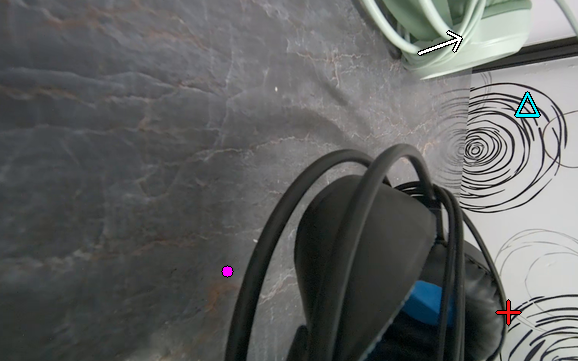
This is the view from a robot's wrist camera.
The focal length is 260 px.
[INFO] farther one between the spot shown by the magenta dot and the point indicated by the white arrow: The point indicated by the white arrow
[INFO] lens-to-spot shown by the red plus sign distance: 51.6 cm
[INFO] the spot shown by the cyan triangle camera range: 56.2 cm
